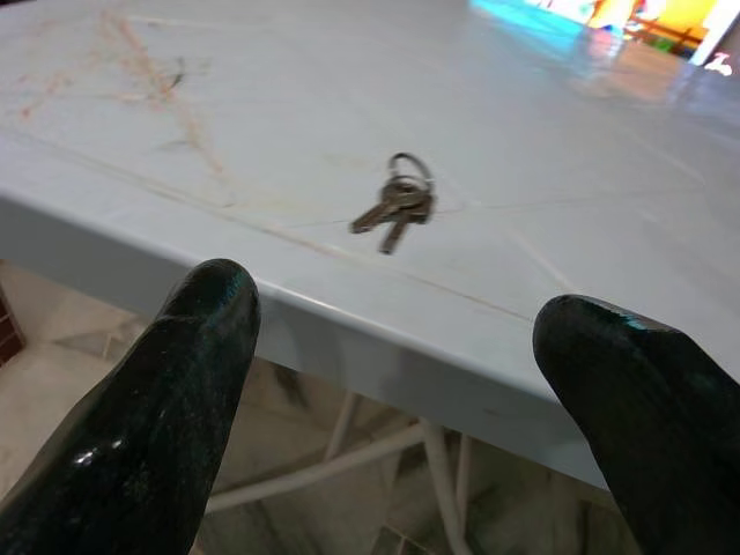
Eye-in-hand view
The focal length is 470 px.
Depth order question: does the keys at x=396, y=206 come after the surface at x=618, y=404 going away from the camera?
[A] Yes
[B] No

A

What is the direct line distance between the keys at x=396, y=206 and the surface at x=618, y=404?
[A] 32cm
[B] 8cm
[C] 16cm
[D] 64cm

C

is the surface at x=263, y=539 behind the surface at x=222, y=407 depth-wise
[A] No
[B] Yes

B

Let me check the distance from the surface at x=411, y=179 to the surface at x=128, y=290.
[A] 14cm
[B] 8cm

A

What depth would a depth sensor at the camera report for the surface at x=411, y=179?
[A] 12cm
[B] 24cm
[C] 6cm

B

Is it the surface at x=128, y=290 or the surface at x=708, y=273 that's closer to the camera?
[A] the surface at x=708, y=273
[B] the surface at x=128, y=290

B

